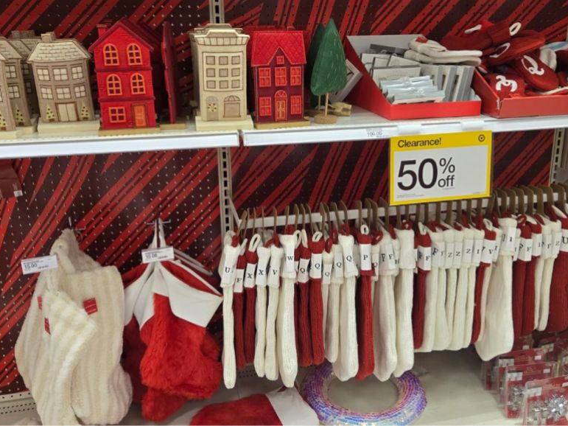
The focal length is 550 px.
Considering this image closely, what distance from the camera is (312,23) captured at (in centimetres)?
168

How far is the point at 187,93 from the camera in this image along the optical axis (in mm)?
1643

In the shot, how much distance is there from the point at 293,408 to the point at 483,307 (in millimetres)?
654

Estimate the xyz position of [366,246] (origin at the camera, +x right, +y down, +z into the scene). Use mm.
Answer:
(223, 90, 1472)

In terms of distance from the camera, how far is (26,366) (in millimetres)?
1599

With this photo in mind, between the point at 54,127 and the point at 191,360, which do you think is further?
the point at 191,360

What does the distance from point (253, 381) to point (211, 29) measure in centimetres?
116

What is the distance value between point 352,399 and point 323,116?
937mm

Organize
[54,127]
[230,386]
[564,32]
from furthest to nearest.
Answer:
[564,32]
[230,386]
[54,127]

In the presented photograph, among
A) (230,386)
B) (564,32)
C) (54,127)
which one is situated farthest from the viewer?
(564,32)

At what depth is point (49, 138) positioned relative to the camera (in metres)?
1.23

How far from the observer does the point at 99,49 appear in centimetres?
124

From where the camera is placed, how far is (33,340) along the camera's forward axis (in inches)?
62.2

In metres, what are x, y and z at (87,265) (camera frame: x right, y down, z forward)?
(-0.57, 0.15, 1.62)

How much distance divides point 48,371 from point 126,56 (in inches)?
35.0

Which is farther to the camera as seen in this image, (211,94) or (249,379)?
(249,379)

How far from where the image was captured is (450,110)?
1394 millimetres

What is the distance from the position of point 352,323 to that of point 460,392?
55 cm

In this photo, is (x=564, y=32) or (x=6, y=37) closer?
(x=6, y=37)

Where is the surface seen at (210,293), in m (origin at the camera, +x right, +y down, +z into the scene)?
(-0.21, 0.23, 1.58)

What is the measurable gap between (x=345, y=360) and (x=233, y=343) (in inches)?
12.8

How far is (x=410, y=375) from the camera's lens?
6.02 feet

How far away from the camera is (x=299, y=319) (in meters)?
1.53
